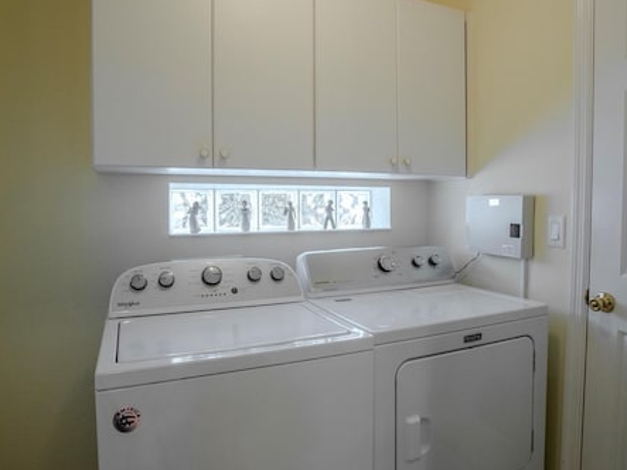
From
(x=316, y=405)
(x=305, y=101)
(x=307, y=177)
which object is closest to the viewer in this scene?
(x=316, y=405)

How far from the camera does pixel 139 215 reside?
1.92 m

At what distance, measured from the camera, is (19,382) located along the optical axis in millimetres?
1835

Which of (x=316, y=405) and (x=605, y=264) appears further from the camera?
(x=605, y=264)

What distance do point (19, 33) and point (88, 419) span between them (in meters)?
1.55

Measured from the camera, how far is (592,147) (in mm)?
1542

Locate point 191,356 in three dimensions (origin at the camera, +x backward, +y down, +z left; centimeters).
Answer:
(-116, 31, 31)

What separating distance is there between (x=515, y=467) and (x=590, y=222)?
0.94m

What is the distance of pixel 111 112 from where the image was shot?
1.54 meters

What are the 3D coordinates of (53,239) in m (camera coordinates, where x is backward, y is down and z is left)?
(-1.83, 0.02, 1.02)

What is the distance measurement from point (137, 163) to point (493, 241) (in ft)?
4.87

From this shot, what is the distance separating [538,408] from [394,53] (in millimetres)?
1575

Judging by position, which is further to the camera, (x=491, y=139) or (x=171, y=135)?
(x=491, y=139)

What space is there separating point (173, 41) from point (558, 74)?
1455 mm

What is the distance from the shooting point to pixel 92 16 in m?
1.52

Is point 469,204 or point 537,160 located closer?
point 537,160

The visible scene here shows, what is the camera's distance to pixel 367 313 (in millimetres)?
1586

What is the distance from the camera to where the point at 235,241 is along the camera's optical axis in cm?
206

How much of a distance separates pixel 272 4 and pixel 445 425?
165cm

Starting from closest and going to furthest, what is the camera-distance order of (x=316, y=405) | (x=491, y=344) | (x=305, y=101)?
(x=316, y=405)
(x=491, y=344)
(x=305, y=101)

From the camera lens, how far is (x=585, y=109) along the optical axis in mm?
1554

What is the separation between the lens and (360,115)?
1883 mm

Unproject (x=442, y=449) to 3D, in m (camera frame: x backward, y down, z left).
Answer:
(-1.42, 0.70, -0.42)
